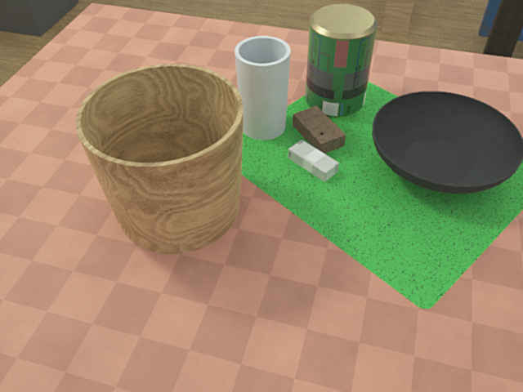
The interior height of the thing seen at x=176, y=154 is 0.12 meters.
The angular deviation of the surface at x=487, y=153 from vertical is 61 deg.
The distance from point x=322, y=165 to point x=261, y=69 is 0.12 meters.
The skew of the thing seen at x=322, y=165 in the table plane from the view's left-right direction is 46 deg.
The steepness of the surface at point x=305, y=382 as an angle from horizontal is 0 deg.
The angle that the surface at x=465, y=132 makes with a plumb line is 61 deg.
